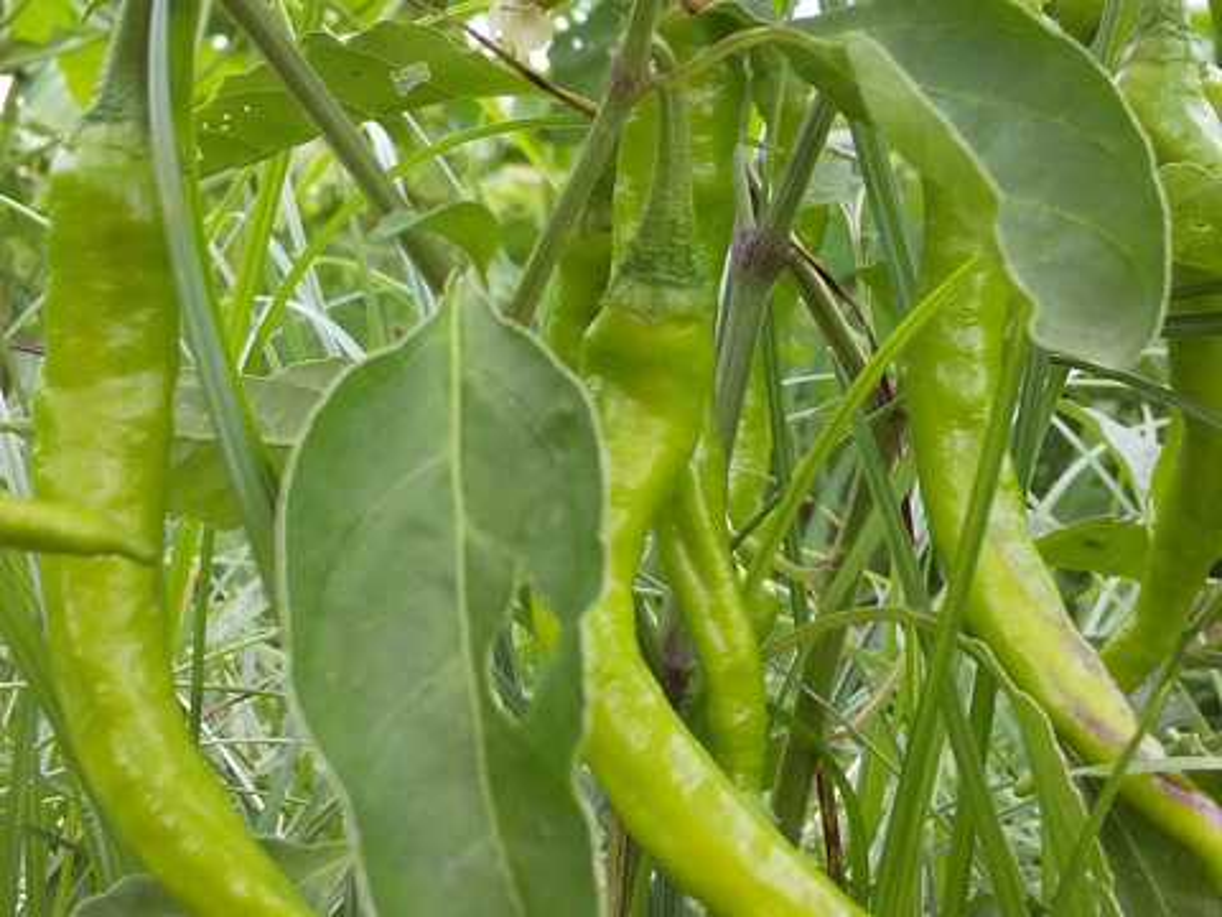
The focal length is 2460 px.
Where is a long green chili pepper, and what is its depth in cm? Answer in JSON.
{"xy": [706, 472], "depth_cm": 42.1}
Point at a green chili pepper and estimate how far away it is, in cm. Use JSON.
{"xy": [716, 612], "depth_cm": 41.4}
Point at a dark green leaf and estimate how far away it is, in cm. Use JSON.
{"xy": [352, 82], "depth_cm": 46.4}
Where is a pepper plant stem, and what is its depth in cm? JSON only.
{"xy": [762, 268], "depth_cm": 46.8}
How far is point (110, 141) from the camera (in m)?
0.380
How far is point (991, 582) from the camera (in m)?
0.406
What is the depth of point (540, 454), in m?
0.339
